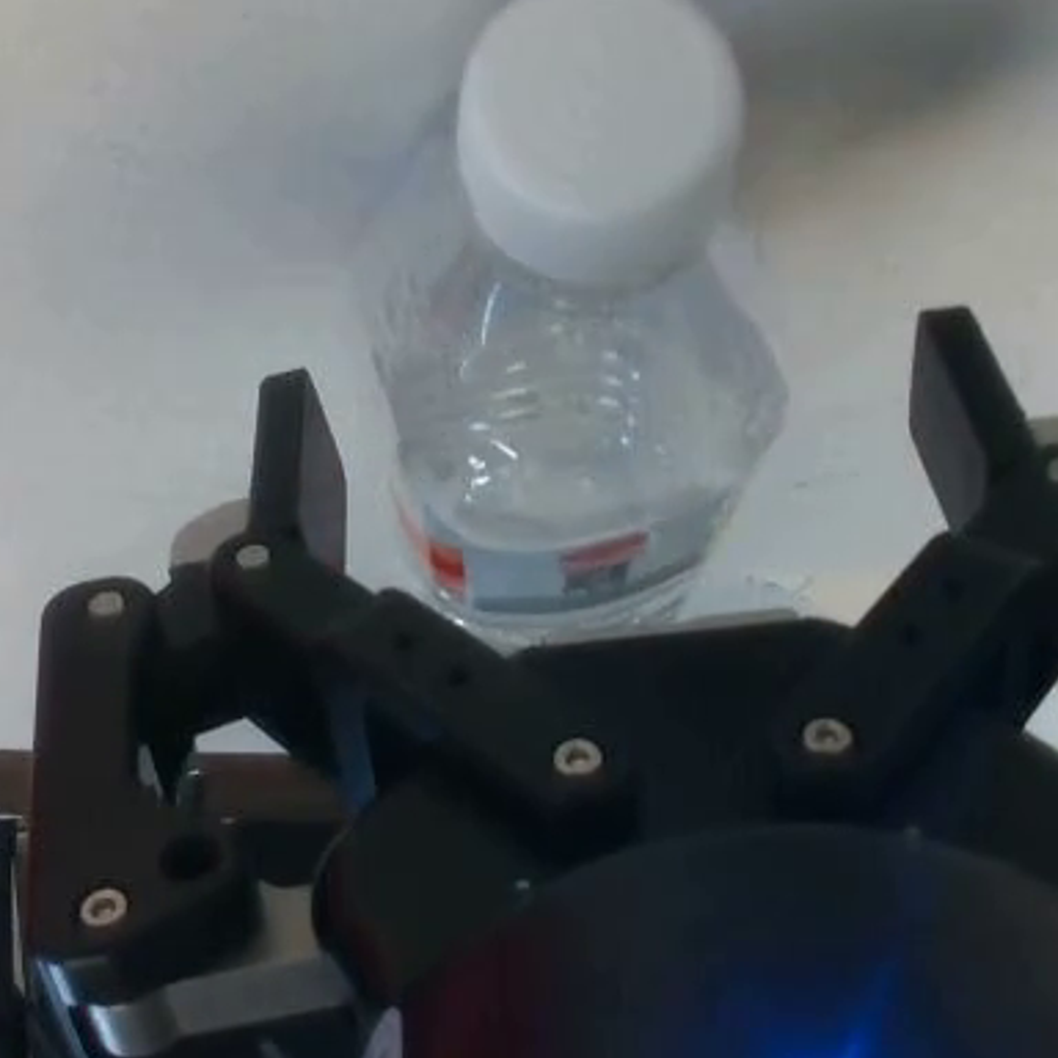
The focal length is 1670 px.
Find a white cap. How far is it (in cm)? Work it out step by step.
Position in the image: (599, 125)
Endpoints: (458, 129), (739, 129)
Size in the image = 739 - 458 = 281 px
True size ≈ 3.1 cm
Depth = focal length · true size / size in the image = 1670 · 3.1 / 281 = 18.4 cm
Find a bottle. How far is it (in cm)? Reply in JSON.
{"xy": [588, 398], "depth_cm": 22.3}
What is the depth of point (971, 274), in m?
0.33
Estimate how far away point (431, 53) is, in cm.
23.4
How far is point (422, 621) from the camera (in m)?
0.15
